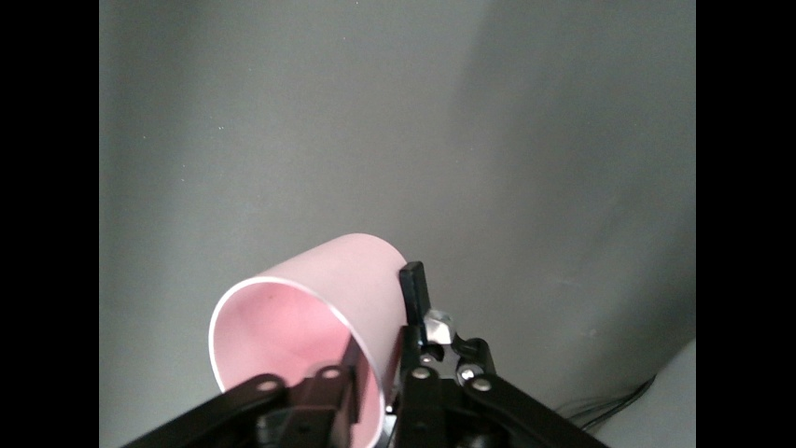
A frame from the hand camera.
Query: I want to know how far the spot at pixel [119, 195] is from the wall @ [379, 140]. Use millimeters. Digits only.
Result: 397
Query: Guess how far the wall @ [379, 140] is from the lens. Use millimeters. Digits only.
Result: 512
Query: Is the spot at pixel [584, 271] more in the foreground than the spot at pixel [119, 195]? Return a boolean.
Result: false
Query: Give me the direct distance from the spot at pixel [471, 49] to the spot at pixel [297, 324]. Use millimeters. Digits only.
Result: 416
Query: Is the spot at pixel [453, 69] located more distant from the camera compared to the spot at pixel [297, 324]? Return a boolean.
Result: true
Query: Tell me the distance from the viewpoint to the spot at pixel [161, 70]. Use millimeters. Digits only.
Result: 459
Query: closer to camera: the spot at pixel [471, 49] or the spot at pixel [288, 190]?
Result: spot at pixel [471, 49]
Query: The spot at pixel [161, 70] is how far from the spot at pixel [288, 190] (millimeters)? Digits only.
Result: 218
